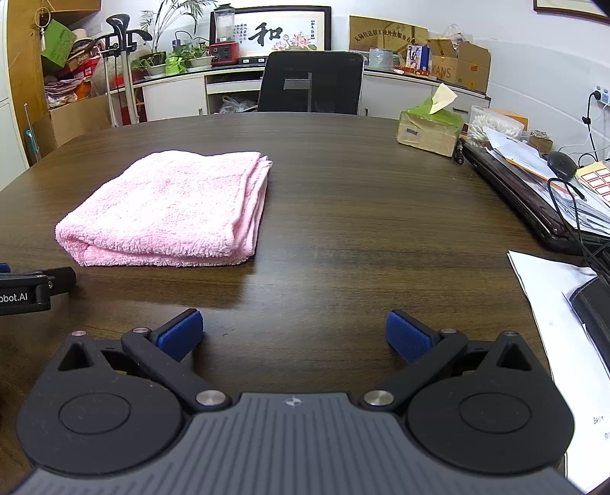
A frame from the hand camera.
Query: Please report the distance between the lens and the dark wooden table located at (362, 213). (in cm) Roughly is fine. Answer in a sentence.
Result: The depth is 24 cm.
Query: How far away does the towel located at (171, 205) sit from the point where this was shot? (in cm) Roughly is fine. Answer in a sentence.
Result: I'd say 20 cm.
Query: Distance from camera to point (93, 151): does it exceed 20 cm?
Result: Yep.
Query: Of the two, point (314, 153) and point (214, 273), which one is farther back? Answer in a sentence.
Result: The farther one is point (314, 153).
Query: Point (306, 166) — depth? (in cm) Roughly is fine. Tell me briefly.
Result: 32 cm, roughly.
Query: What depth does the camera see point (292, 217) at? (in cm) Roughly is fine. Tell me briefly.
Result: Close to 23 cm.
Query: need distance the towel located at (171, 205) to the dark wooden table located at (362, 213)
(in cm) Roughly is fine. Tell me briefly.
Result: Just about 16 cm.
